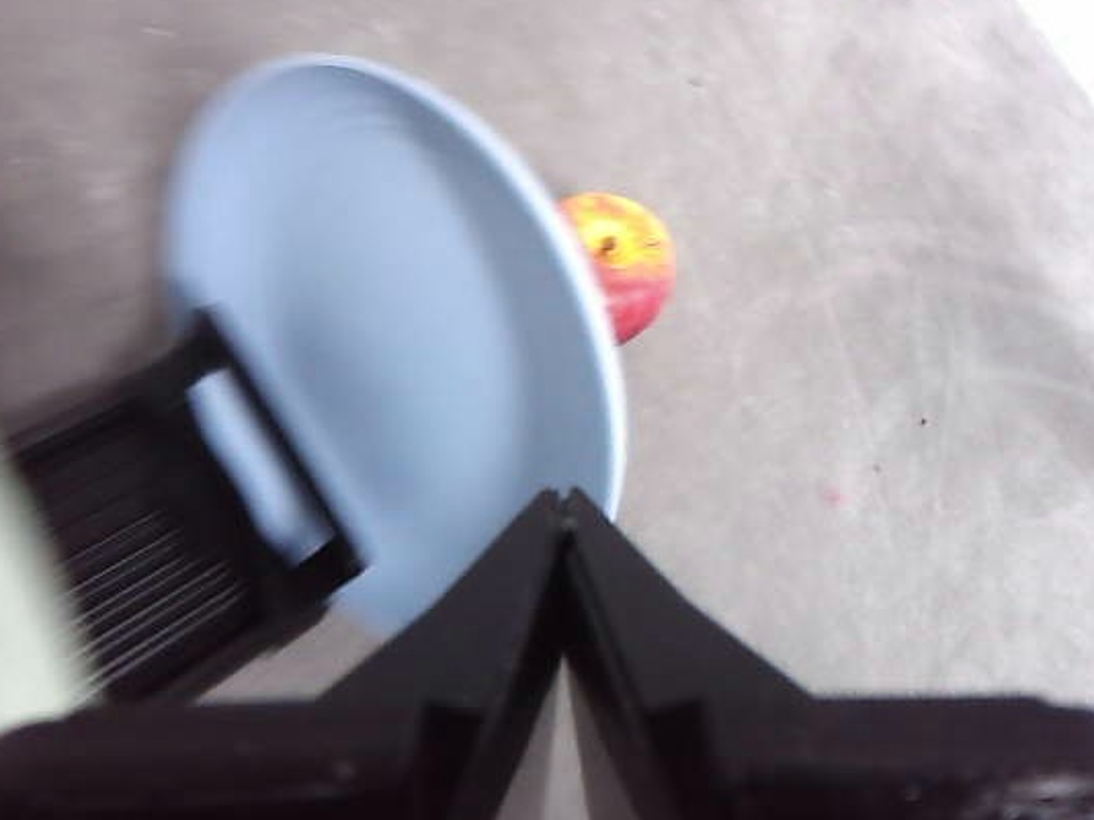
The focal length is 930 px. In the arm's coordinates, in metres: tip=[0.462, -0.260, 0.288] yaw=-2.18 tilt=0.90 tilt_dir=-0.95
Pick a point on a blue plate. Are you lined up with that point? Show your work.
Blue plate: pixel (392, 273)
Where the gripper would land, going straight down: (288, 702)
Error right in the picture ≈ 0.002 m
Error up in the picture ≈ 0.125 m
Picture right, in the arm's axes = (cos(yaw), sin(yaw)) = (cos(-2.18), sin(-2.18)) = (-0.572, -0.820)
Picture up, in the arm's axes = (-sin(yaw), cos(yaw)) = (0.820, -0.572)
Move = error right · picture right + error up · picture up = 0.002 · (-0.572, -0.820) + 0.125 · (0.820, -0.572) = (0.101, -0.073) m
New position = tip + move = (0.462, -0.260) + (0.101, -0.073) = (0.563, -0.333) m
Length of the move = √(0.101² + (-0.073)²) = 0.125 m
Lined up (within 0.02 m)? 0.125 ≥ 0.02, so no
